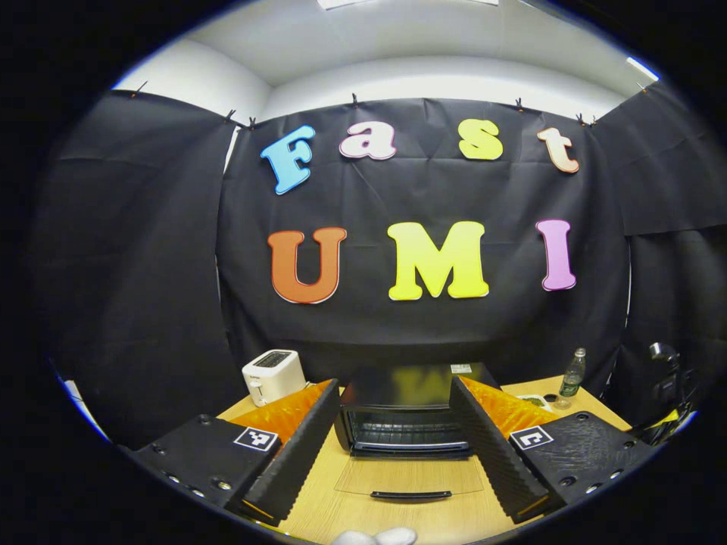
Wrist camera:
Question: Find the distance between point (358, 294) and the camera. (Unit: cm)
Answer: 74.7 centimeters.

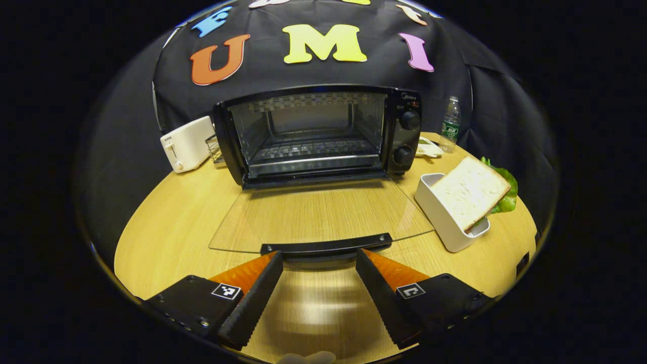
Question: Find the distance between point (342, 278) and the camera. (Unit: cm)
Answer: 14.8 centimeters.

